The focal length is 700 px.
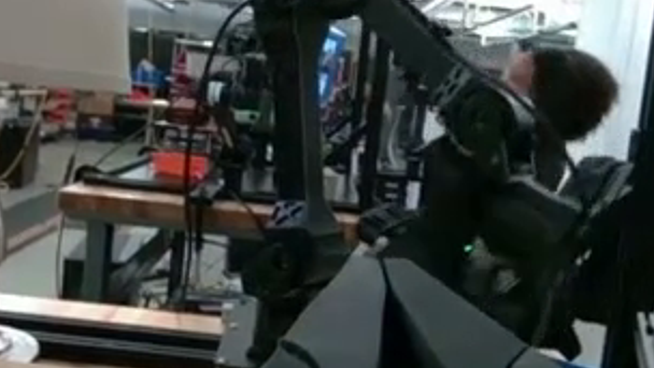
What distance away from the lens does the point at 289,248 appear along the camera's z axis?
0.73m

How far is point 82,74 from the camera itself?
56.5 cm

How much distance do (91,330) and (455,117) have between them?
47.3 centimetres

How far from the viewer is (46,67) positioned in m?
0.54

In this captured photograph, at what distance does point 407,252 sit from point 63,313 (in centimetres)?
43.5

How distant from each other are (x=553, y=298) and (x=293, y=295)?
0.26 metres

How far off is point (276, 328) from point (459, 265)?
21.3cm

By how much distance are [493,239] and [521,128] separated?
106 millimetres

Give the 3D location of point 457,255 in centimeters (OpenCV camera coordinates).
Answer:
(12.4, 6.7, 66.4)

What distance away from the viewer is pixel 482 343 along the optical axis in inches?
2.95

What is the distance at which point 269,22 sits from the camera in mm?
730

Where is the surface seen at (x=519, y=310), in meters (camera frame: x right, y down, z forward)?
(0.176, 0.116, 0.636)

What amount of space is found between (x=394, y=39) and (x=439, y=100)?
8.1cm

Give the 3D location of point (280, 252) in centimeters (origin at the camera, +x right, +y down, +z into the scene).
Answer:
(-4.8, 7.2, 73.1)

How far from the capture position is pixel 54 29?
21.24 inches

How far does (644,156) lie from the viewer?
0.73 m

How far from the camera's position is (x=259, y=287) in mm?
747

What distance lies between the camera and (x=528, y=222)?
62.4cm

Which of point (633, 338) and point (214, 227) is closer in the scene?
point (633, 338)
